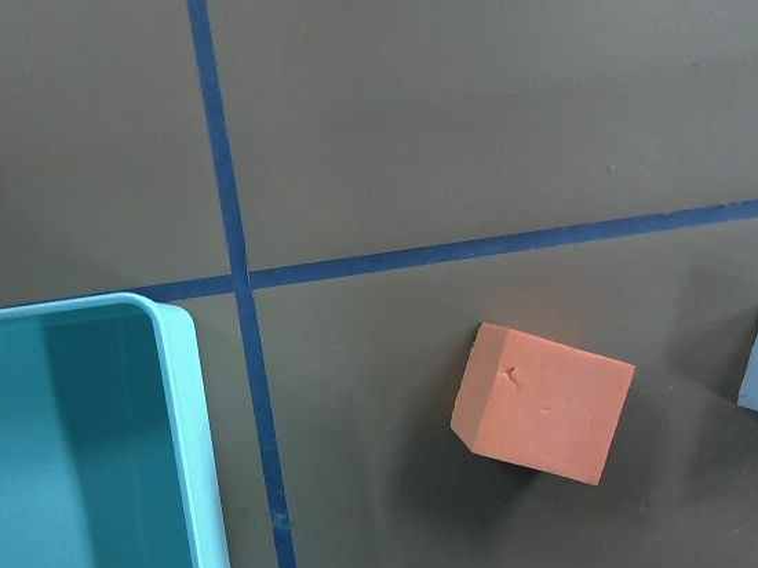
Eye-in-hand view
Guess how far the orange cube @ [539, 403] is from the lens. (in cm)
about 29.8 centimetres

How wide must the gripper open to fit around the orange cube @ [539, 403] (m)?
about 0.078 metres

